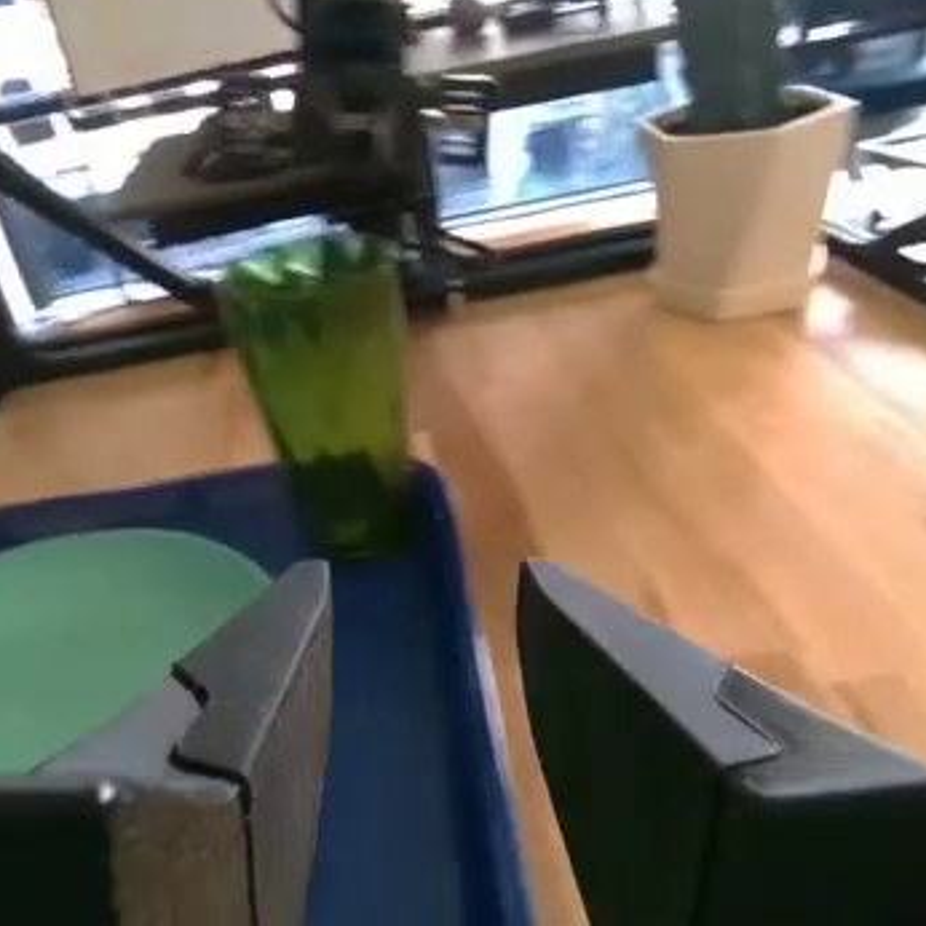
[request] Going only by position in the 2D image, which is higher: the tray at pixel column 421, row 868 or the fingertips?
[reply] The fingertips.
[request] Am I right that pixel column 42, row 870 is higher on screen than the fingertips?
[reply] No.
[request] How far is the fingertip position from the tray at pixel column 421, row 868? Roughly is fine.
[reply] 24 cm.
